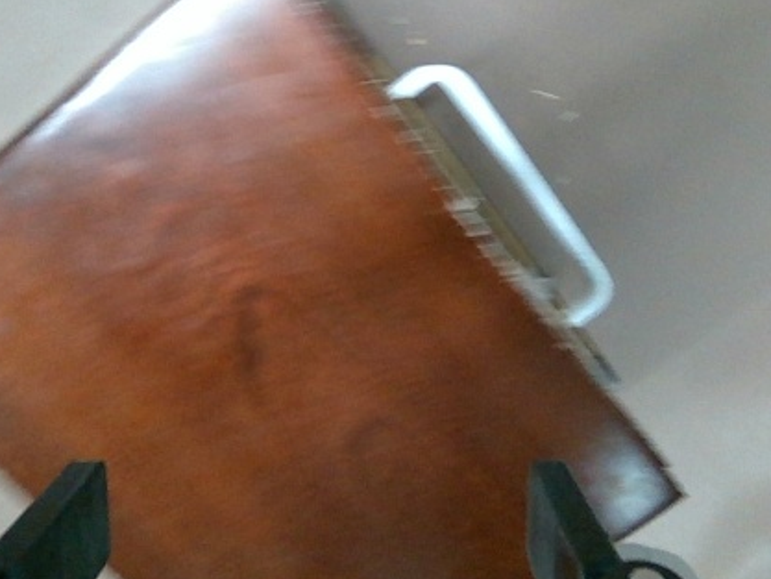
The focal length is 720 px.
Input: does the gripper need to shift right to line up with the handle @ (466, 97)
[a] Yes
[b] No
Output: a
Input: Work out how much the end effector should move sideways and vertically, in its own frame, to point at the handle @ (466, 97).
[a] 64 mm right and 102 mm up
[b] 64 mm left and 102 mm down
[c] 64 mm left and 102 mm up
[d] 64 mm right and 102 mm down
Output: a
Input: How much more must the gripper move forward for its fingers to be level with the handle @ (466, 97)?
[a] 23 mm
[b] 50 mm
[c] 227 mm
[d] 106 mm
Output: c
